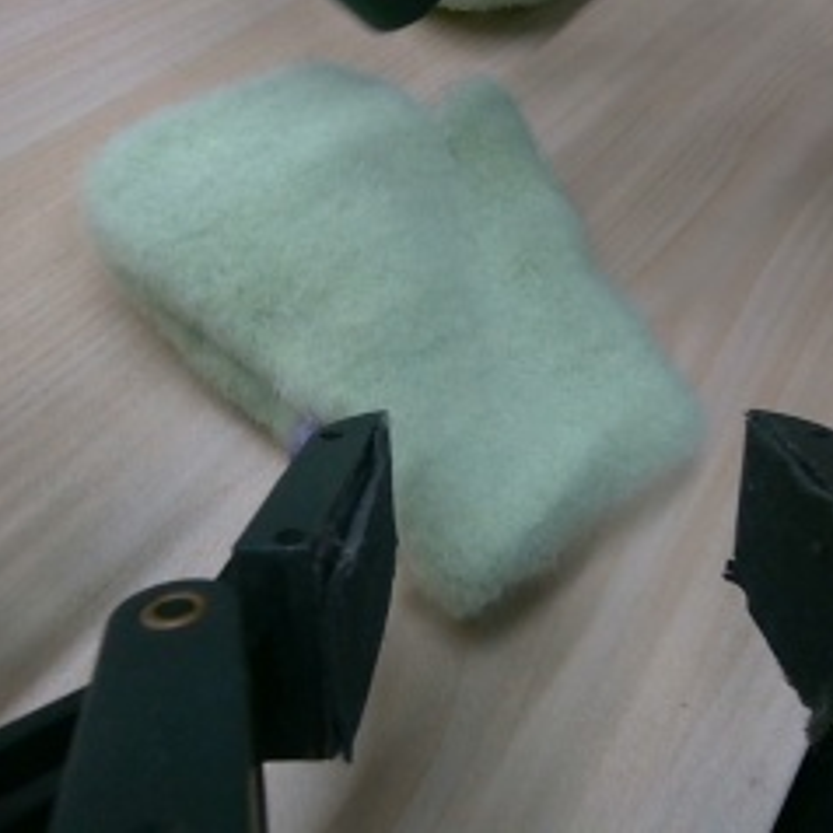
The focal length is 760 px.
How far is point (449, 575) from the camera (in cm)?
9.9
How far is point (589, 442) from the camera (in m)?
0.12
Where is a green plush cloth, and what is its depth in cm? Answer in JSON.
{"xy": [337, 229], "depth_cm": 12.9}
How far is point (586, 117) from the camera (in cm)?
19.5
